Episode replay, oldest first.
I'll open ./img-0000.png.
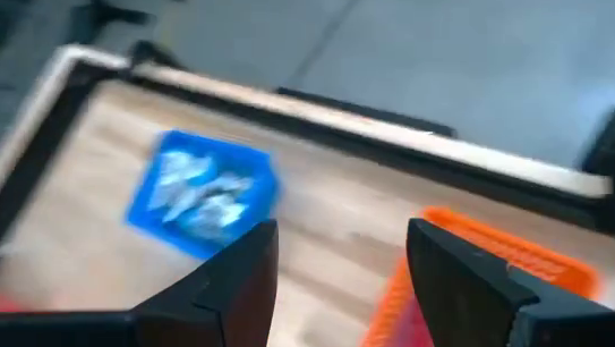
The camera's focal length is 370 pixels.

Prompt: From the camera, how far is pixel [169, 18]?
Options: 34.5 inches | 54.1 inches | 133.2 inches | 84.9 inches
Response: 84.9 inches

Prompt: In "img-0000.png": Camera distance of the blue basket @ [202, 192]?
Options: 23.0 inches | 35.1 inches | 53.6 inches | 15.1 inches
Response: 15.1 inches

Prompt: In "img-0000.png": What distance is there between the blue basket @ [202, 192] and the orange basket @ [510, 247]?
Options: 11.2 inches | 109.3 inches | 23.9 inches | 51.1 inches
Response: 11.2 inches

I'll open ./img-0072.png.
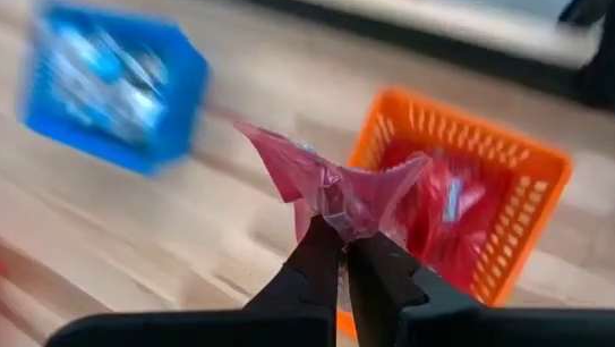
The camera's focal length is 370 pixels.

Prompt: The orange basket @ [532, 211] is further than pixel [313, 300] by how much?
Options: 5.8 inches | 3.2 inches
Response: 5.8 inches

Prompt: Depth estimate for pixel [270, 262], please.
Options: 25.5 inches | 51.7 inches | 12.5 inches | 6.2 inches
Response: 12.5 inches

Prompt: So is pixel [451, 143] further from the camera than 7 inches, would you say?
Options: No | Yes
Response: Yes

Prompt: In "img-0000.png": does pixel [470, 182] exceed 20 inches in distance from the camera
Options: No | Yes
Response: No

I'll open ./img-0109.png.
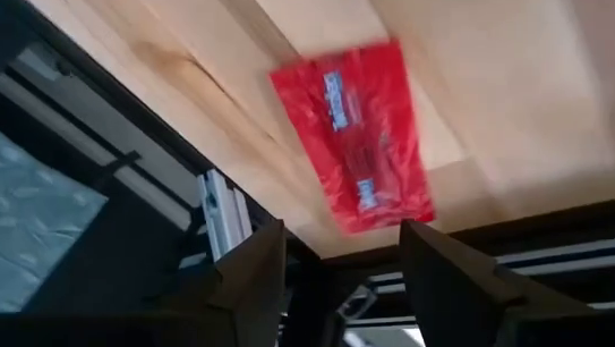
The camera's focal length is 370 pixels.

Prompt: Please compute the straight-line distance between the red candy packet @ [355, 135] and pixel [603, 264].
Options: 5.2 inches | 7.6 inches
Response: 5.2 inches

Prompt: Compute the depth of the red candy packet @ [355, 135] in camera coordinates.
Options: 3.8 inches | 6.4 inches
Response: 6.4 inches

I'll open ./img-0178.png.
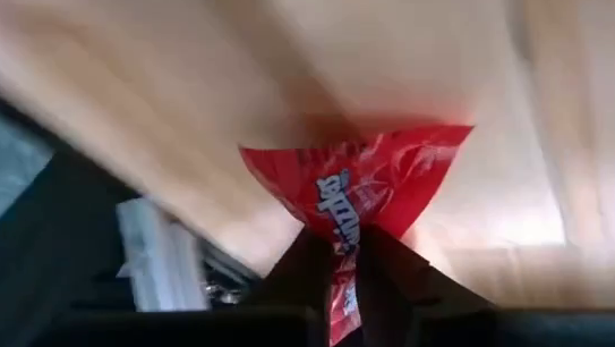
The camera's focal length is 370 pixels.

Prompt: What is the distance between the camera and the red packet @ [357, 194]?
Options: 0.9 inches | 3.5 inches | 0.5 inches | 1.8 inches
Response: 3.5 inches

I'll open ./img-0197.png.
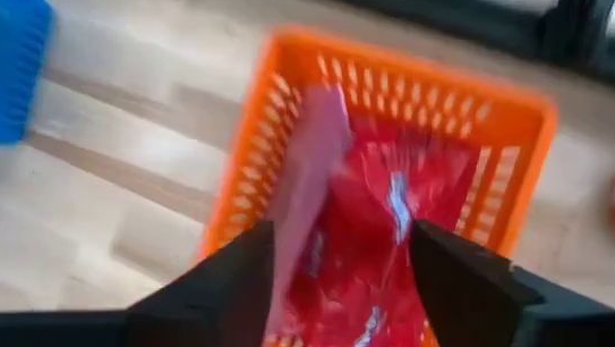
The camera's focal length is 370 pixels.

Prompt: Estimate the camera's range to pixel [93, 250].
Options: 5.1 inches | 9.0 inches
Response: 9.0 inches

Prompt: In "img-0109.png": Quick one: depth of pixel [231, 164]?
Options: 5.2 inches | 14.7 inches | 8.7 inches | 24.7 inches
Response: 8.7 inches

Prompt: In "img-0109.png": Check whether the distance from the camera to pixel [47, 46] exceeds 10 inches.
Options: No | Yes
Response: No

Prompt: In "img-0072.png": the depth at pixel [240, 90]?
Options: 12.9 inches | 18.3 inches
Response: 12.9 inches

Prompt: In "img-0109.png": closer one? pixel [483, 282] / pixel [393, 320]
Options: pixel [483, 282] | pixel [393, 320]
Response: pixel [483, 282]

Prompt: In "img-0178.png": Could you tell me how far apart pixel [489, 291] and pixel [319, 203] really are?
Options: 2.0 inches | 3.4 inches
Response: 3.4 inches

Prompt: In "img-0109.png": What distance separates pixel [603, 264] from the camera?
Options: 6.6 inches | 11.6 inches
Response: 6.6 inches

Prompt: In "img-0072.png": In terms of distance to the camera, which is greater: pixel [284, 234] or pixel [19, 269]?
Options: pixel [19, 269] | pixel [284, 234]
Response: pixel [19, 269]

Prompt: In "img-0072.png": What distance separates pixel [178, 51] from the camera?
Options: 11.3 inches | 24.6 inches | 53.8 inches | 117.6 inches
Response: 11.3 inches

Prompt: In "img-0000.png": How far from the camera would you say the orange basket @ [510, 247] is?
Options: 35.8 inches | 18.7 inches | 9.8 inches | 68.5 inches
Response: 9.8 inches

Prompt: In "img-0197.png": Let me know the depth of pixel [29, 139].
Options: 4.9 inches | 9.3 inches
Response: 9.3 inches

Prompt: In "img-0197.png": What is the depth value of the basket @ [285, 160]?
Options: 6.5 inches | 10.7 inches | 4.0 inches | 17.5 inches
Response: 6.5 inches

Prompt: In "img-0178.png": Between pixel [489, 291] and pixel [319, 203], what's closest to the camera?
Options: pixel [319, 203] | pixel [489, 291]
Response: pixel [319, 203]

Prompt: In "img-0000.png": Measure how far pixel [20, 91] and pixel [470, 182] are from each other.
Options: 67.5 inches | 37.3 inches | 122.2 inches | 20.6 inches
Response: 122.2 inches

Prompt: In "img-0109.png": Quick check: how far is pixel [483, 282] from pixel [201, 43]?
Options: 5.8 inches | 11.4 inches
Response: 5.8 inches

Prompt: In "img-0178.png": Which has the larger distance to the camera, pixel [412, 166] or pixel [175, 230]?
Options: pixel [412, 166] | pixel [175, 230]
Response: pixel [175, 230]

